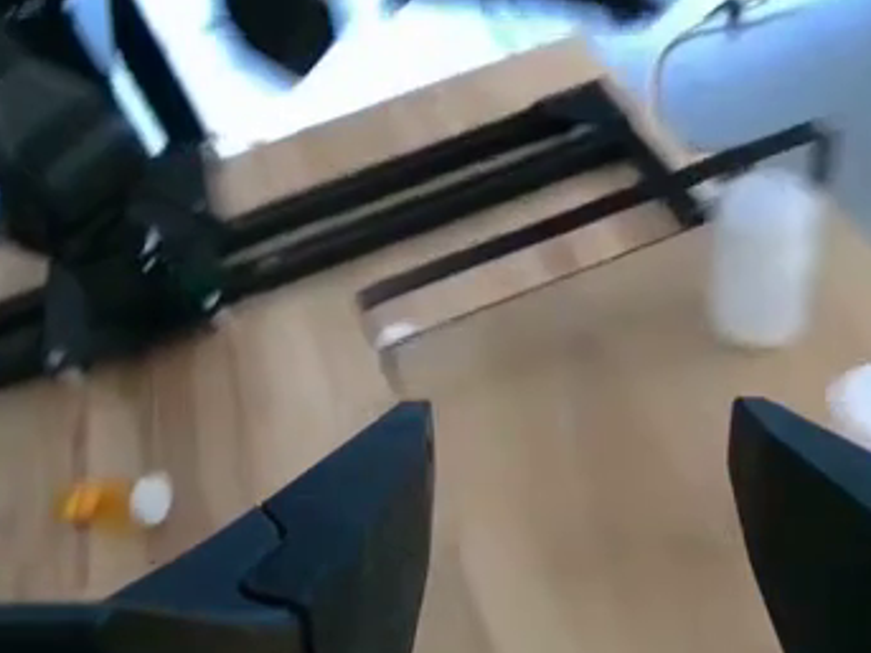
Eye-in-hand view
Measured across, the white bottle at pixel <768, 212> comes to 0.04 meters.
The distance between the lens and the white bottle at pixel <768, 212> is 0.27 meters.
